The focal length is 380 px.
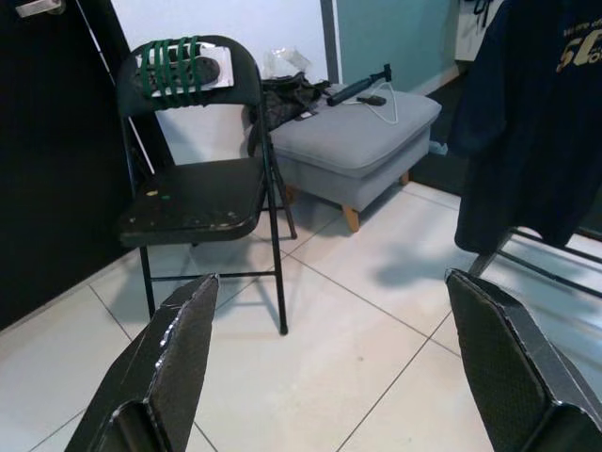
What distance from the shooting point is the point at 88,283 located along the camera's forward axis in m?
1.208

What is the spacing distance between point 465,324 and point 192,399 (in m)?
0.071

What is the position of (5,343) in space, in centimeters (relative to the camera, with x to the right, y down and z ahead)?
(-84.1, 33.8, 106.5)

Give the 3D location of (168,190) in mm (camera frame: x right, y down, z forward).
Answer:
(-343, -85, 968)

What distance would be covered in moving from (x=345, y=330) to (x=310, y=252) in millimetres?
308

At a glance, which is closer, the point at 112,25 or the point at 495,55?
the point at 495,55

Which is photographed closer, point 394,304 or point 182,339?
point 182,339

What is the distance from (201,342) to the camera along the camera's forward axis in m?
0.096

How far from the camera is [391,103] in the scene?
125.3 cm

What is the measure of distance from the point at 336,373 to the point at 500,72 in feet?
2.368

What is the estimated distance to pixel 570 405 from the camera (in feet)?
0.206

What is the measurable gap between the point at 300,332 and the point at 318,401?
186 mm

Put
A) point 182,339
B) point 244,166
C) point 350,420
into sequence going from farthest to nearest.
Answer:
point 244,166
point 350,420
point 182,339

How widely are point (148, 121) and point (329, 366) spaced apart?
837 mm

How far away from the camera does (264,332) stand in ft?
3.318

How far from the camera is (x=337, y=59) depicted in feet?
4.881

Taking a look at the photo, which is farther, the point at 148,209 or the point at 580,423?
the point at 148,209

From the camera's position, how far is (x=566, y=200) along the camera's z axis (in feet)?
2.761

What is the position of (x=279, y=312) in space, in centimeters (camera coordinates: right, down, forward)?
(-6.0, 23.0, 98.5)

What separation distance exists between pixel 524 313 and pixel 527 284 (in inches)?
43.68

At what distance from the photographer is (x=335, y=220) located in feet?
4.359

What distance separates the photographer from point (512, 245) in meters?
1.138

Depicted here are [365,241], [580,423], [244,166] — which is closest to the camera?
[580,423]
